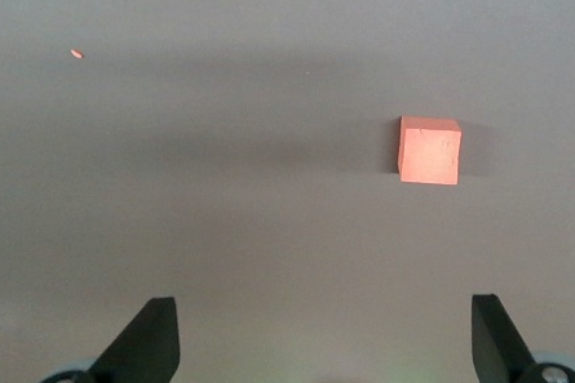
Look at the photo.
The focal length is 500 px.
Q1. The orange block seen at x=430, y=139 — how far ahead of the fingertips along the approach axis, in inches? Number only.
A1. 14.4

